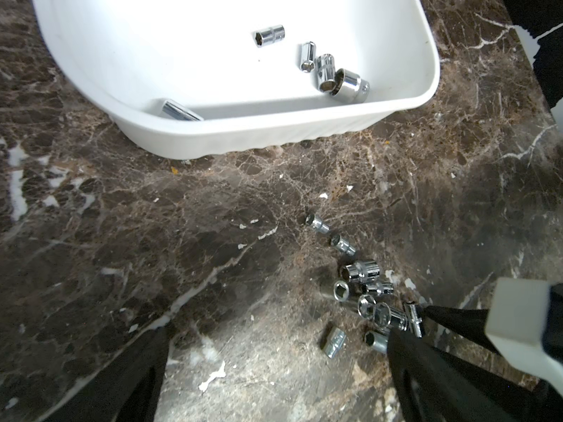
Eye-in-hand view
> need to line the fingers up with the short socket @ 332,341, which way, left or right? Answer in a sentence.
To line up with the short socket @ 332,341, the gripper must shift right.
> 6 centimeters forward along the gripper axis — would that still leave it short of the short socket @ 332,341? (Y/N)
N
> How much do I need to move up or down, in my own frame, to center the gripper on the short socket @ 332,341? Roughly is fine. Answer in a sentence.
On the wrist cam picture, the short socket @ 332,341 is away from where the fingers aim, vertically, by 7 centimeters down.
